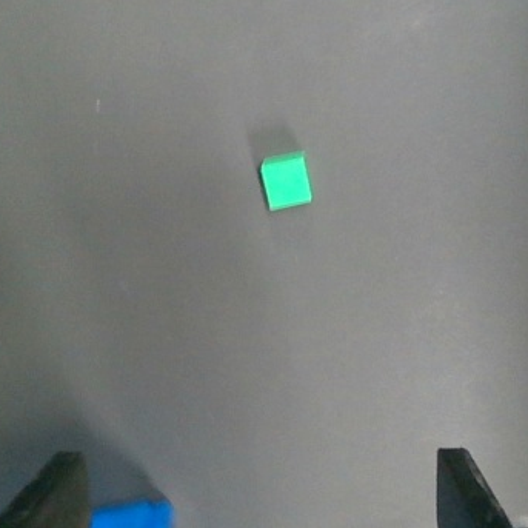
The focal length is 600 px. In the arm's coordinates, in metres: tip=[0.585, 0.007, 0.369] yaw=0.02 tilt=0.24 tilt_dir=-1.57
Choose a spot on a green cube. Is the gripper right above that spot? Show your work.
Green cube: at (285, 171)
Going straight down, the gripper lands at: (290, 204)
Offset right in the image ≈ -0.002 m
Offset up in the image ≈ 0.027 m
Image right, in the arm's axes = (cos(yaw), sin(yaw)) = (cos(0.02), sin(0.02)) = (1.000, 0.020)
Image up, in the arm's axes = (-sin(yaw), cos(yaw)) = (-0.020, 1.000)
Move = offset right × image right + offset up × image up = -0.002 × (1.000, 0.020) + 0.027 × (-0.020, 1.000) = (-0.003, 0.027) m
Target = tip + move = (0.585, 0.007) + (-0.003, 0.027) = (0.582, 0.034) m
Length of the move = √((-0.003)² + 0.027²) = 0.027 m
Lined up (within 0.02 m)? 0.027 ≥ 0.02, so no
